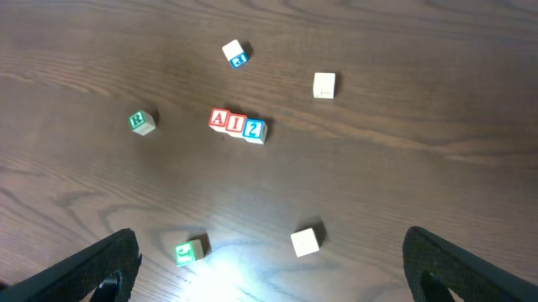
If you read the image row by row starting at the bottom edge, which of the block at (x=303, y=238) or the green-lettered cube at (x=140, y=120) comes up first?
the block

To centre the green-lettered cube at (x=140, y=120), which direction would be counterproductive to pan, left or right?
right

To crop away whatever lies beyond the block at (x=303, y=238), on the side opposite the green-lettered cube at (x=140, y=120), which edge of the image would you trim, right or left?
right

